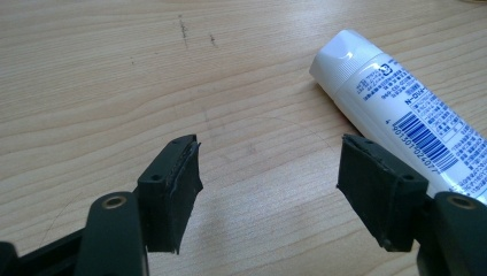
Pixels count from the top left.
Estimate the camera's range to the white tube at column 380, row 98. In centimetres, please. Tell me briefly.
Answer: 13.2cm from the camera.
